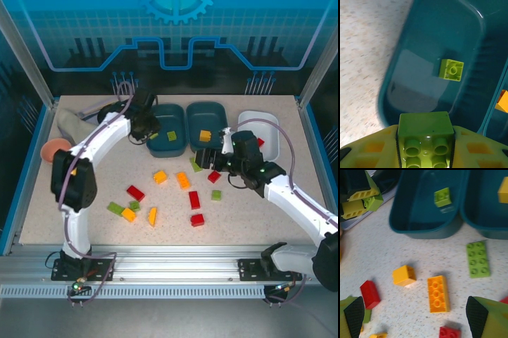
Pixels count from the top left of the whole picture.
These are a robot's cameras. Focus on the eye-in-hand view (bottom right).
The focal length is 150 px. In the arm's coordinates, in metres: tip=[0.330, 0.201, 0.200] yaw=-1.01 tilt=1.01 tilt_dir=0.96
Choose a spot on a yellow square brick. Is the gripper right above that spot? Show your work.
Yellow square brick: at (404, 275)
Going straight down, the gripper lands at: (475, 311)
Error right in the picture ≈ -0.122 m
Error up in the picture ≈ 0.073 m
Picture right, in the arm's axes = (cos(yaw), sin(yaw)) = (cos(-1.01), sin(-1.01)) = (0.532, -0.847)
Picture up, in the arm's axes = (-sin(yaw), cos(yaw)) = (0.847, 0.532)
Move = error right × picture right + error up × picture up = -0.122 × (0.532, -0.847) + 0.073 × (0.847, 0.532) = (-0.003, 0.142) m
Target = tip + move = (0.330, 0.201) + (-0.003, 0.142) = (0.327, 0.343) m
Length of the move = √((-0.003)² + 0.142²) = 0.142 m
Lined up (within 0.02 m)? 0.142 ≥ 0.02, so no
